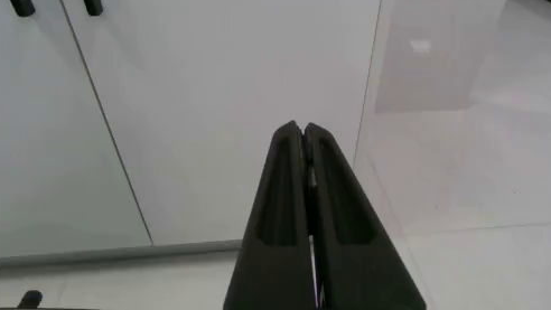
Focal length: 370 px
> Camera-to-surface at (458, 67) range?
112.4 centimetres from the camera.
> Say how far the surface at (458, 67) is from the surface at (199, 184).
I get 92.1 centimetres.
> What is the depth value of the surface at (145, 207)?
Maybe 66.7 centimetres.
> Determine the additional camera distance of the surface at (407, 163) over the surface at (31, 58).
Estimated 52.7 centimetres.
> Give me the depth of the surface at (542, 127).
It's about 107.4 centimetres away.
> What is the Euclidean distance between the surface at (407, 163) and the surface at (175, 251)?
Close to 63.6 centimetres.
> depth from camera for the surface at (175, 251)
80.4 centimetres, roughly.
